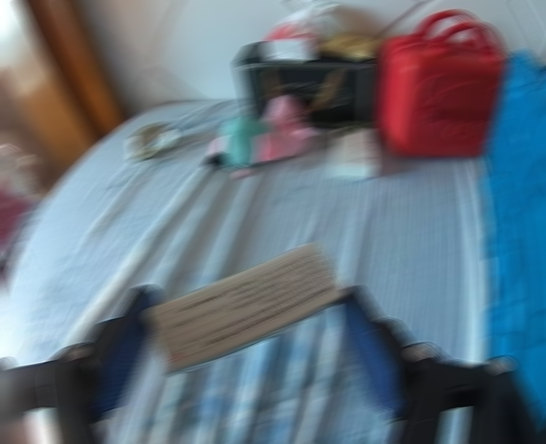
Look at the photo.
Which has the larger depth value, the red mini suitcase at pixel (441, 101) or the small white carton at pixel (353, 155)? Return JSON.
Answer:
{"value": "small white carton"}
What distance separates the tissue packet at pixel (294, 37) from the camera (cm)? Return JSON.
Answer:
{"value_cm": 48.5}
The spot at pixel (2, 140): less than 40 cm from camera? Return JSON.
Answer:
{"value": false}
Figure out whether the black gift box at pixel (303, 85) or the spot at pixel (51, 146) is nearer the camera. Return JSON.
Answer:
{"value": "black gift box at pixel (303, 85)"}
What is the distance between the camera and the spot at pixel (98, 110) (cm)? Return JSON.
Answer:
{"value_cm": 80.7}
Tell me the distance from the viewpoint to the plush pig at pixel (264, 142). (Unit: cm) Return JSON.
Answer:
{"value_cm": 57.2}
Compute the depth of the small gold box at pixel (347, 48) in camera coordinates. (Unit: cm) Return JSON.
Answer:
{"value_cm": 52.6}
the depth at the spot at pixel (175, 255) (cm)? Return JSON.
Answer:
{"value_cm": 50.5}
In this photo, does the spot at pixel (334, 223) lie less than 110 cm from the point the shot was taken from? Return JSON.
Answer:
{"value": true}
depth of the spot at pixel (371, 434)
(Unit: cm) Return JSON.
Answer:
{"value_cm": 31.2}
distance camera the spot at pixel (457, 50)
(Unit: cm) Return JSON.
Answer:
{"value_cm": 41.1}
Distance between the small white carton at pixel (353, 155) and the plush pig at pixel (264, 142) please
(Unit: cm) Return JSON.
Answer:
{"value_cm": 17.5}
